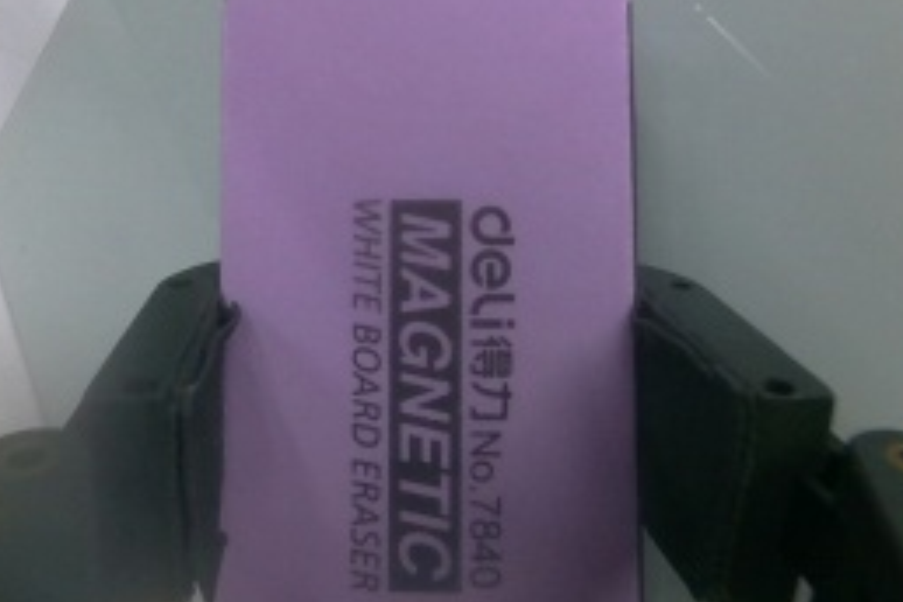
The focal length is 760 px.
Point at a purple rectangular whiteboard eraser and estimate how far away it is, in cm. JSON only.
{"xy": [428, 572], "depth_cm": 8.7}
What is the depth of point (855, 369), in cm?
10.1
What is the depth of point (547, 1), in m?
0.088
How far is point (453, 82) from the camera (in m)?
0.089
